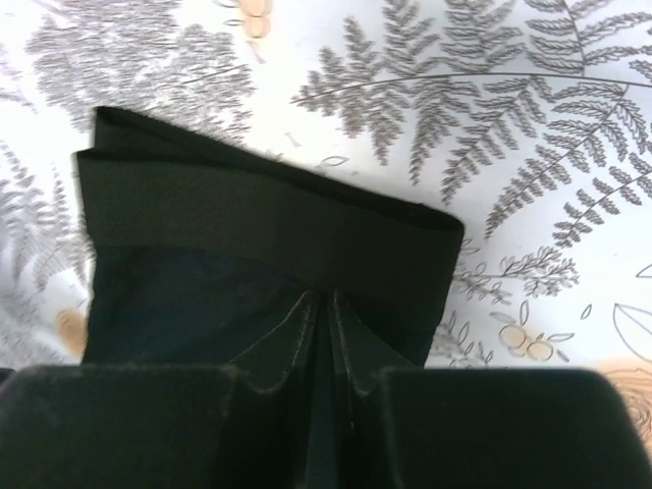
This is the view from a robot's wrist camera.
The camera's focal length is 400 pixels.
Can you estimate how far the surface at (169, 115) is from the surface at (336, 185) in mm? roughly 78 millimeters
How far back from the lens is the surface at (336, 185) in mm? roughly 148 millimeters
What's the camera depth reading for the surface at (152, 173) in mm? roughly 160 millimeters
